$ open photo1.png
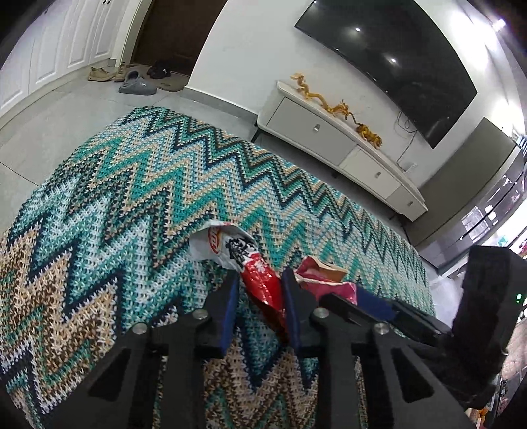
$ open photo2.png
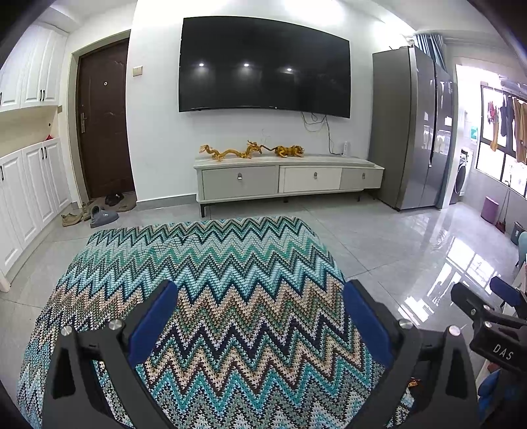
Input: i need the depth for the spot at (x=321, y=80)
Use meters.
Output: about 1.445 metres
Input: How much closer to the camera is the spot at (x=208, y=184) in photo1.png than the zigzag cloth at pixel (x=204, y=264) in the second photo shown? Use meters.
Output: 0.183 metres
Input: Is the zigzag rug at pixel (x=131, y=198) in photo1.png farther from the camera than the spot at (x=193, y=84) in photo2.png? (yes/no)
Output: no
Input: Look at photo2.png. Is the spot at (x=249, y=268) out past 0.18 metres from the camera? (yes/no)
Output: yes
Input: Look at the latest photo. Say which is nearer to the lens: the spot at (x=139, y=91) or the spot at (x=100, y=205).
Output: the spot at (x=139, y=91)
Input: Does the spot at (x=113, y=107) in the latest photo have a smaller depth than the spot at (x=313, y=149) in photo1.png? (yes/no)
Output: no
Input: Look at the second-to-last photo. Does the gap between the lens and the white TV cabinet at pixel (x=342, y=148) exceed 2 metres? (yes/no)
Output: no
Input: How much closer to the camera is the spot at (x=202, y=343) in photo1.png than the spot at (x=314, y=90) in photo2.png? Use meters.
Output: 1.423 metres
